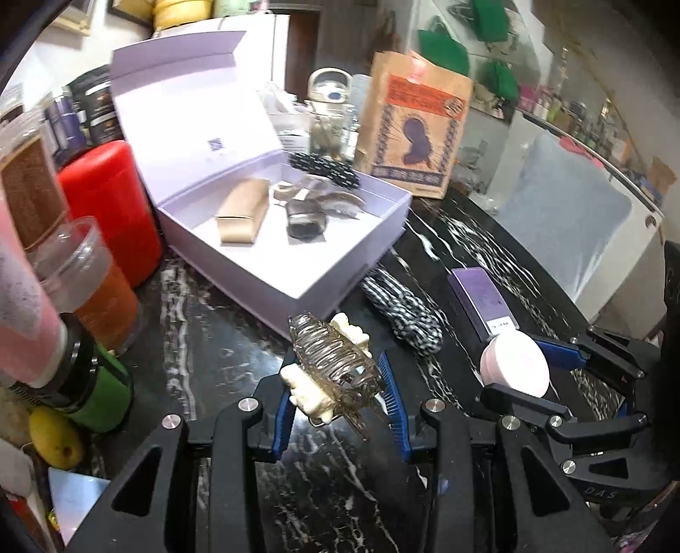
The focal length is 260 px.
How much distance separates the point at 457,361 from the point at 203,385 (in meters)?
0.219

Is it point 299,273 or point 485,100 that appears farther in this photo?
point 485,100

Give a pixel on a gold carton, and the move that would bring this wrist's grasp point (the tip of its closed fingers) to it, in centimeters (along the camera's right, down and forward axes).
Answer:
(242, 210), offset (-10.8, -12.2, 14.0)

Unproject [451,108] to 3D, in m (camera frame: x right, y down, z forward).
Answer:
(0.174, -0.277, 0.305)

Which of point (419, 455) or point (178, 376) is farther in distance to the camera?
point (178, 376)

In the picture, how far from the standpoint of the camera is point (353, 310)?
9.63 inches

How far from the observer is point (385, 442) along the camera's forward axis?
16.5 centimetres

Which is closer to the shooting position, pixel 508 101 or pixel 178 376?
pixel 178 376

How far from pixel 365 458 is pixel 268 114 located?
50.2 centimetres

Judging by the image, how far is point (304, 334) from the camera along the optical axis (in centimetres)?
10.5

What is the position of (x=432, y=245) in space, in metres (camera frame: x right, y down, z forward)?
(0.125, -0.057, 0.330)

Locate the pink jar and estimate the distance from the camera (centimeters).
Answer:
(514, 362), 12.2 centimeters

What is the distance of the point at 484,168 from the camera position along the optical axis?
1830 millimetres

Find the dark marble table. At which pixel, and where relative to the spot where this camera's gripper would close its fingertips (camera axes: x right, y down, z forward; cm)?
[212,340], offset (-11.0, 1.1, 7.5)

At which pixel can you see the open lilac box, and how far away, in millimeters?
(340, 264), 209 millimeters

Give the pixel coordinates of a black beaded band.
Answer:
(324, 168)

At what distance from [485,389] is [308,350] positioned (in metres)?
0.100

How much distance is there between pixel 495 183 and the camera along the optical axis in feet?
4.940

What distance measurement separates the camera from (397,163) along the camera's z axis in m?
0.372

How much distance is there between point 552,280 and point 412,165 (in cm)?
29.9

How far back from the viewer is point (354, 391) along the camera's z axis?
9.0 cm

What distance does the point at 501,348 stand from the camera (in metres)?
0.127
